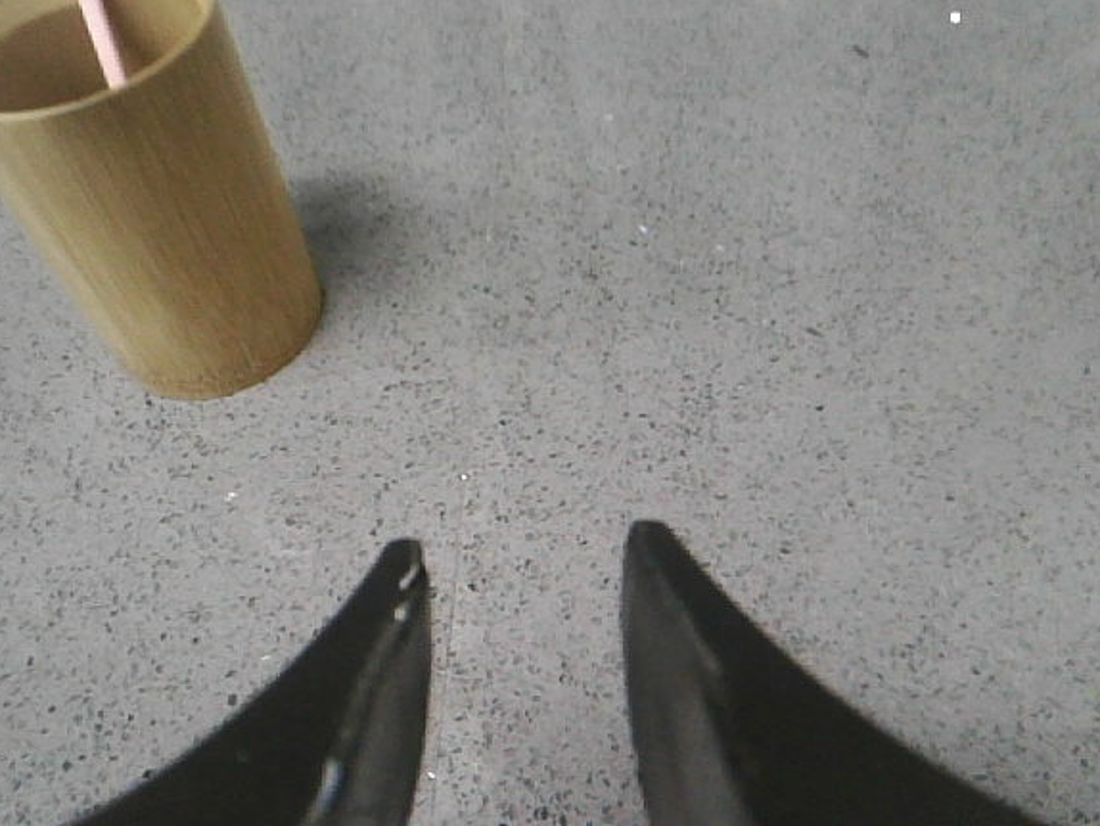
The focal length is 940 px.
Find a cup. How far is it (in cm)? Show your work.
Location: (144, 184)
Endpoints: (38, 246), (251, 96)
Apparent size = sqrt((251 - 38)^2 + (246 - 96)^2) = 261 px
Physical size: about 7.6 cm
Depth = focal length * physical size / apparent size = 940 * 7.6 / 261 = 27.4 cm
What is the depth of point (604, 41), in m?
0.46
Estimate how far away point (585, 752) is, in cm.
25.8
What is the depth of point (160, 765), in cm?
26.4
